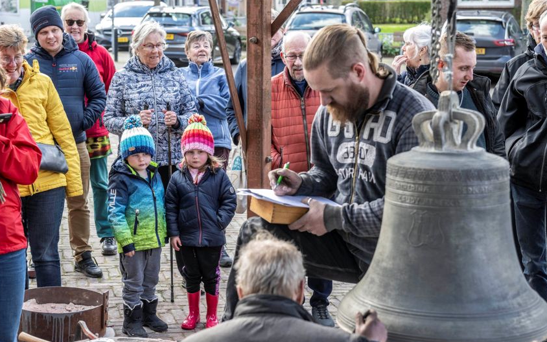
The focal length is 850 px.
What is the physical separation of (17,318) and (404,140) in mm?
2194

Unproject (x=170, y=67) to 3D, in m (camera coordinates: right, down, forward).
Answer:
(-0.85, -0.86, 7.07)

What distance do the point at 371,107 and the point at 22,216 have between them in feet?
10.8

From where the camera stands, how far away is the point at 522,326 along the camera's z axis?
2596mm

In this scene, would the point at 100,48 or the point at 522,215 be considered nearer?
the point at 522,215

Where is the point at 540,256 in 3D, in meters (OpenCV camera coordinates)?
(1.73, 0.55, 5.57)

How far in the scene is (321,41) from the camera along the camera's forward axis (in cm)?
341

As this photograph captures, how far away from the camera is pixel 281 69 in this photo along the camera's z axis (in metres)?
7.37

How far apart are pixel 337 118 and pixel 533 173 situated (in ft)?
7.70

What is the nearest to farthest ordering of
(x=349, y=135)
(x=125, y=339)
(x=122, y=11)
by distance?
(x=349, y=135) → (x=125, y=339) → (x=122, y=11)

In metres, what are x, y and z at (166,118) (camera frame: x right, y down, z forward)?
(-0.86, -0.42, 6.80)

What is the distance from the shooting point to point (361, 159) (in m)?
3.60

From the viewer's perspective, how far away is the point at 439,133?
262 centimetres

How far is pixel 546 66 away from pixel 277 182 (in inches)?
97.8

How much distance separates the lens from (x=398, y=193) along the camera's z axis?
270 cm

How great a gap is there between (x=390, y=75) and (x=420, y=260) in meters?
1.12

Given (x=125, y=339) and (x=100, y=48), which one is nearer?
(x=125, y=339)

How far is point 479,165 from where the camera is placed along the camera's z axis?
256 cm

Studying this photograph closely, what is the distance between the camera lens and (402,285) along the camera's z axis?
8.86 feet

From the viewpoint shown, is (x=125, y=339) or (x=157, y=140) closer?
(x=125, y=339)

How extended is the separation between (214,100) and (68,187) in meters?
2.22

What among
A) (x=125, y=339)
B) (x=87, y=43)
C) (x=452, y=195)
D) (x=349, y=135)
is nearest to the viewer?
(x=452, y=195)

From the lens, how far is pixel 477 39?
21.7m
